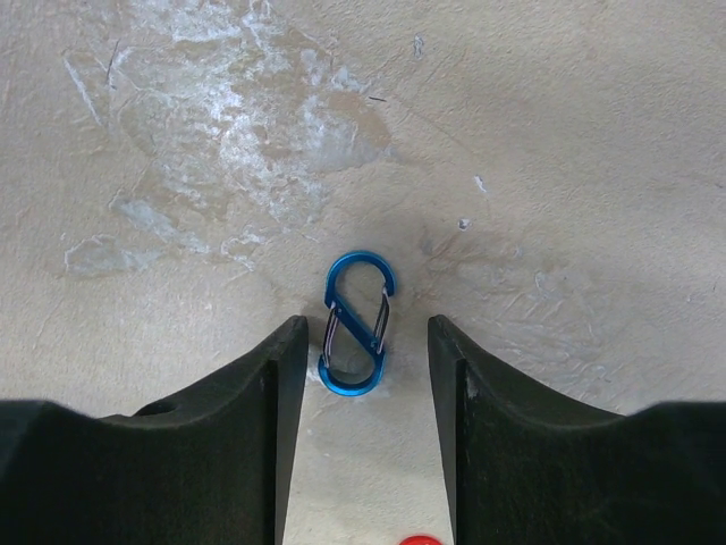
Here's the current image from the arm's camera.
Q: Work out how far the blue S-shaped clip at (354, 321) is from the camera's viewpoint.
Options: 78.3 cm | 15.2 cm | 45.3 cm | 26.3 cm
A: 15.2 cm
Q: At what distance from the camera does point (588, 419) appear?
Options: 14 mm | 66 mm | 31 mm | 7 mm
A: 66 mm
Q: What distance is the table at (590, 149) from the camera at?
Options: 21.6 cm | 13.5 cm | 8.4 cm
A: 13.5 cm
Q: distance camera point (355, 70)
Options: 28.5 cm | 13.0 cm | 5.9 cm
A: 13.0 cm
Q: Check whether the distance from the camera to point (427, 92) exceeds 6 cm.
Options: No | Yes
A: Yes
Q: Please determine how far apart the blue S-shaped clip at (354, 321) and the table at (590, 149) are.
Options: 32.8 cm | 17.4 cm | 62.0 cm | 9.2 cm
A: 9.2 cm
